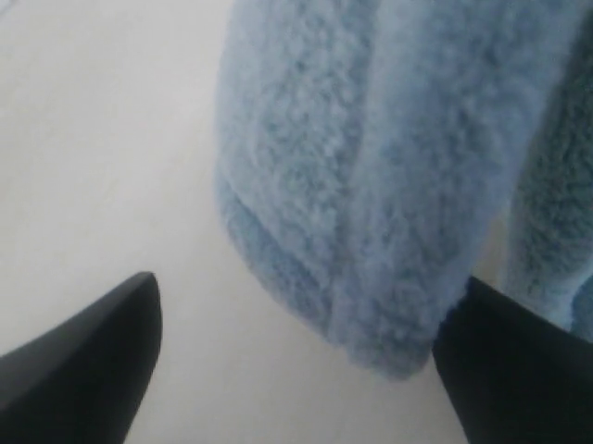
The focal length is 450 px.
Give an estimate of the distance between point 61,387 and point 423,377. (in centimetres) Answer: 17.9 centimetres
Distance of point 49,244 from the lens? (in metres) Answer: 0.259 metres
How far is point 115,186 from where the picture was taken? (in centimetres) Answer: 26.8 centimetres
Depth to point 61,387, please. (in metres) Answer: 0.066 metres
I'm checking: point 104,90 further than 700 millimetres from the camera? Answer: No
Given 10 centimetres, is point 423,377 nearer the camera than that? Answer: No
